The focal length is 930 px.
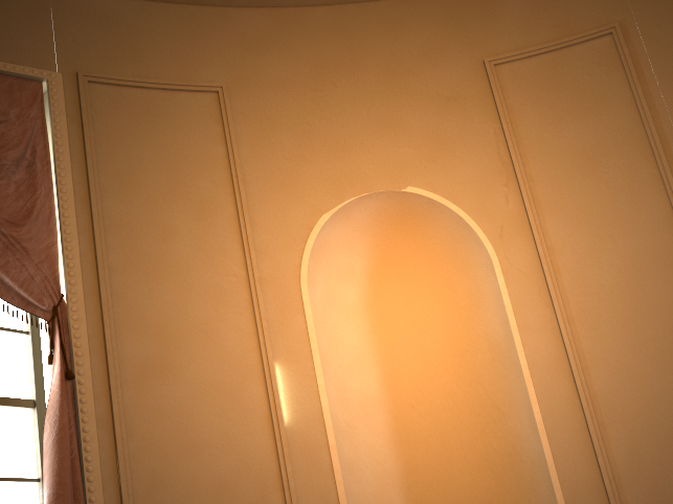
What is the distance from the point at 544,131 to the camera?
182 inches

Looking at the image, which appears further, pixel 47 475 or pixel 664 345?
pixel 664 345

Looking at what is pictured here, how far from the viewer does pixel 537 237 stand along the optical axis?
439 cm

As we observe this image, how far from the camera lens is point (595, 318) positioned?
422cm

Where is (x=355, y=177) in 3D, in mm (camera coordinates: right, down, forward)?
(94, -363, 4544)

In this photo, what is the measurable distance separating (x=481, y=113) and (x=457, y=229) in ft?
2.03

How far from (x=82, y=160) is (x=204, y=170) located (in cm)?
55

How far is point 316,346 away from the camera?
4.13 metres

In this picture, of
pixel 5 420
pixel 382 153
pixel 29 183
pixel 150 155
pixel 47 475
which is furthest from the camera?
pixel 382 153

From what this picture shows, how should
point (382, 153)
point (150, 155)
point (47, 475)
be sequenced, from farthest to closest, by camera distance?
point (382, 153), point (150, 155), point (47, 475)

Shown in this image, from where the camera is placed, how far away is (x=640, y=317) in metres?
4.18

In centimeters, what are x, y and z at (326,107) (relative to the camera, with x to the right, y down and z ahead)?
(-5, -72, 469)

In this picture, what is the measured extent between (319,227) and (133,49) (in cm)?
123

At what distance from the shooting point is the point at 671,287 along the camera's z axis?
4195 millimetres

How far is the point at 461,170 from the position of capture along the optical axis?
458 cm

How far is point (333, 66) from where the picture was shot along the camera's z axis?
15.8 feet

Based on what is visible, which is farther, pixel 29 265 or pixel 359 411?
pixel 359 411

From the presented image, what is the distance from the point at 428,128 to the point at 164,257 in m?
1.49

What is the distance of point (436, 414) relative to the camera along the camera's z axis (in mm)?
4528

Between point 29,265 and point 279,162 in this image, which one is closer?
point 29,265

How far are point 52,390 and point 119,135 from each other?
1.26 metres

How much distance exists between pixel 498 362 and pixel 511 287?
372mm

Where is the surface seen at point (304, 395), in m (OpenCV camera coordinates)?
(-0.14, 0.63, 4.02)
